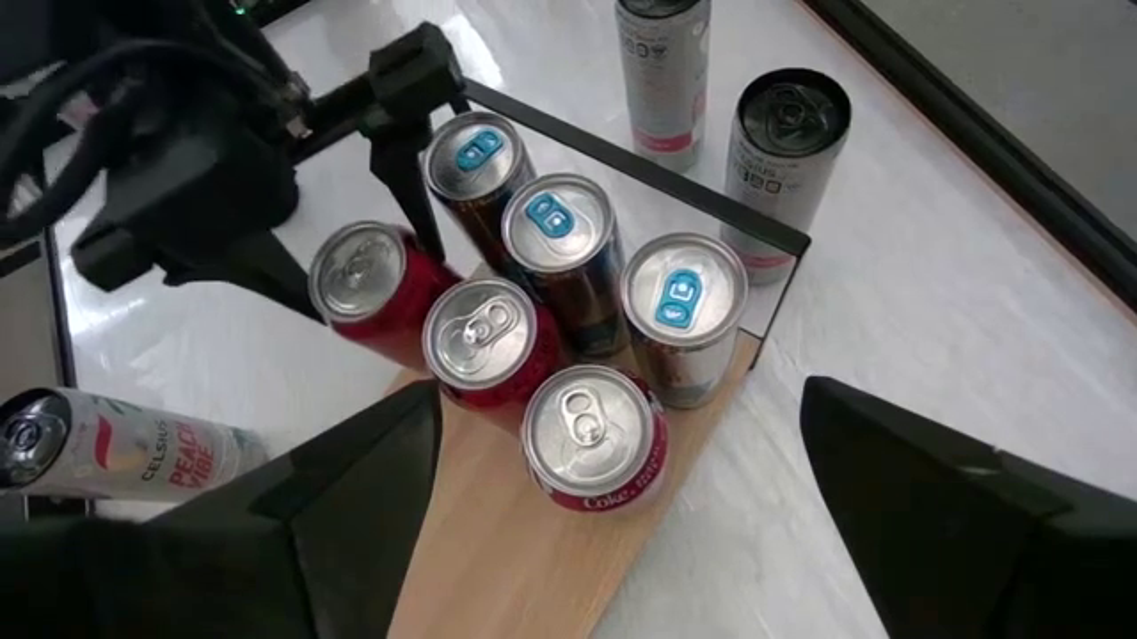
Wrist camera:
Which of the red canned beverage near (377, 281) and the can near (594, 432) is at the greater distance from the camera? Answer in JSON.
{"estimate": "red canned beverage"}

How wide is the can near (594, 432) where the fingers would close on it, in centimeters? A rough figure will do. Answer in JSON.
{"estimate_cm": 6}

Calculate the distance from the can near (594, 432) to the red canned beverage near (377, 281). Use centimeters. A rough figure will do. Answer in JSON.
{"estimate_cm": 13}

